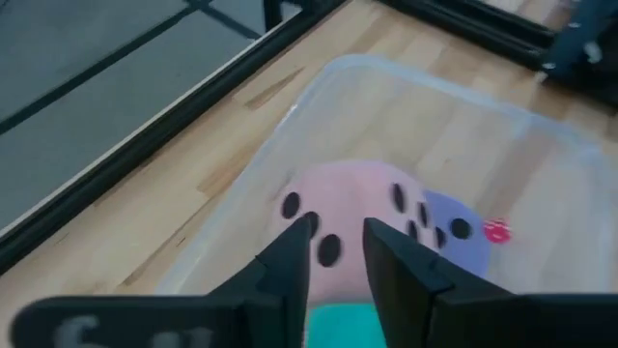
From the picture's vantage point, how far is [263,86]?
41.5 cm

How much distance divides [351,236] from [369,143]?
23.4cm

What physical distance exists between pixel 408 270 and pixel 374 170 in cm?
10.4

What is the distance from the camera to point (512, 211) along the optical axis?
32.8 centimetres

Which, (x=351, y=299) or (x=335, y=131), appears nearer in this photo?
(x=351, y=299)

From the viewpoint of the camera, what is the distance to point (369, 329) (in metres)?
0.129

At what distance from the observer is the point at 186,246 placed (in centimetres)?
31.0

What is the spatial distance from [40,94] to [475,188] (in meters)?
2.035

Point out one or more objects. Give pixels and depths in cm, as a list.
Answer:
- cyan die (338, 324): 13.5 cm

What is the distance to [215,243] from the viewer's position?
12.28 inches

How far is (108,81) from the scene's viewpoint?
1613mm

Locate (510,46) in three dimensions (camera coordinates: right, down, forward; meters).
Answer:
(0.279, -0.182, 0.433)

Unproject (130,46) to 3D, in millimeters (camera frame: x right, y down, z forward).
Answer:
(-1015, -732, 1743)

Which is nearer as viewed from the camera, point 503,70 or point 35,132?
point 503,70

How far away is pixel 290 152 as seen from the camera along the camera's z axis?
0.364 m

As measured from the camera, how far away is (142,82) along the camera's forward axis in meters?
1.609

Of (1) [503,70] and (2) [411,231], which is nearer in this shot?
(2) [411,231]

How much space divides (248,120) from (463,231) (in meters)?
0.270
